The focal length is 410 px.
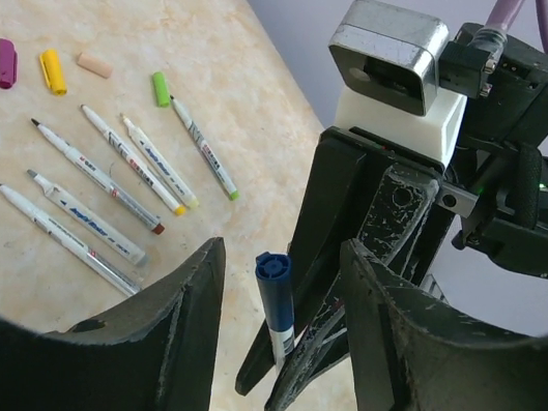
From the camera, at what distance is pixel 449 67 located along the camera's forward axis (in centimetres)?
15.0

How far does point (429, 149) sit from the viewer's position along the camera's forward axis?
181mm

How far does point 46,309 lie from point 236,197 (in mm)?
223

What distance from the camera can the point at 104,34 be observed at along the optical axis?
1.371 ft

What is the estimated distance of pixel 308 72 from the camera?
2.390 feet

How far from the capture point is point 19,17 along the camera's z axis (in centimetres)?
35.4

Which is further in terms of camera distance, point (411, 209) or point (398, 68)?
point (411, 209)

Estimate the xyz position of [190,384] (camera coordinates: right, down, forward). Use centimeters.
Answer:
(-1.9, 4.0, 9.1)

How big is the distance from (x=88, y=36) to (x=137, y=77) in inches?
2.29

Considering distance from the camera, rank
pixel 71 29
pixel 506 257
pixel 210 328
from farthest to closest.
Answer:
pixel 71 29
pixel 506 257
pixel 210 328

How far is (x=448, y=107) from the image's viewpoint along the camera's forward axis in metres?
0.17

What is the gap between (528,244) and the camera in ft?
0.77

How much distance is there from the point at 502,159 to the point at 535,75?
0.184 feet

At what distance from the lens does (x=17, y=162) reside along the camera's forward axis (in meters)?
0.30

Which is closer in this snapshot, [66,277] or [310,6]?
[66,277]

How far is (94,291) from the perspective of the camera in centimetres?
30.3

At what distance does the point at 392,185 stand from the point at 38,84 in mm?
315

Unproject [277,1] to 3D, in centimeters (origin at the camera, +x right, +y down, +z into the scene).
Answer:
(0.6, -36.6, 71.6)

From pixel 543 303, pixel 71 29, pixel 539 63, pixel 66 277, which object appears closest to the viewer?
pixel 539 63

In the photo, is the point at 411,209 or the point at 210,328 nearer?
the point at 210,328

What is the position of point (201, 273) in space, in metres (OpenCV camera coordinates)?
(-0.019, 0.018, 0.109)

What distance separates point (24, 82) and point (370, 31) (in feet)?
0.99

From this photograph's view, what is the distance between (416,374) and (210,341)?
0.07 meters
